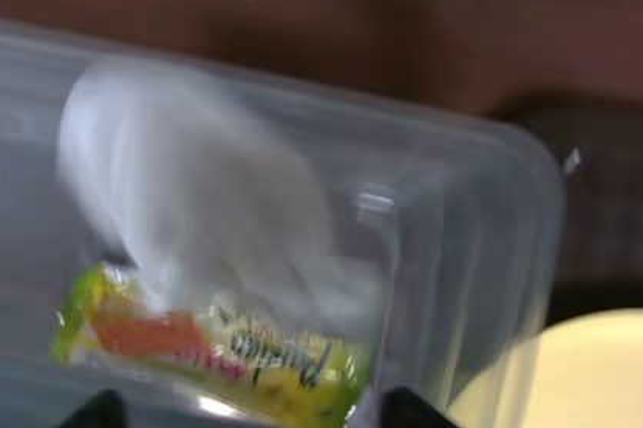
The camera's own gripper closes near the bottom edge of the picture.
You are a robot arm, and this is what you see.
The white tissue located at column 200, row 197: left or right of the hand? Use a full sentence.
To bring the tool in line with the white tissue located at column 200, row 197, nudge it left.
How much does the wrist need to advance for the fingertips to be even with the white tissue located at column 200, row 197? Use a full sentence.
The along-axis distance from the fingertips to the white tissue located at column 200, row 197 works out to 0.140 metres.
